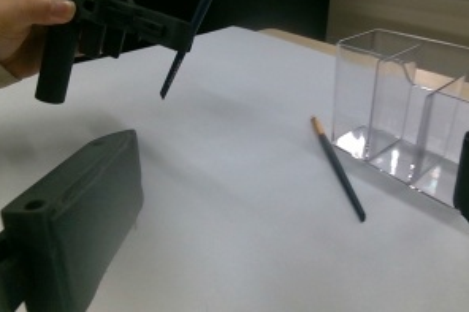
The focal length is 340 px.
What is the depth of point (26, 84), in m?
0.481
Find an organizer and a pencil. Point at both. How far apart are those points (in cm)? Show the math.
Organizer: pixel (425, 89), depth ≈ 23.5 cm
Pencil: pixel (325, 141), depth ≈ 32.7 cm
Gap in the image plane ≈ 6.6 cm
Depth gap = 32.7 − 23.5 = 9.2 cm
Distance = √(gap in the image plane² + depth gap²) = √(6.6² + 9.2²) = 11.3 cm
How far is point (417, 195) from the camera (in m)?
0.270
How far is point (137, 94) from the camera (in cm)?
44.6
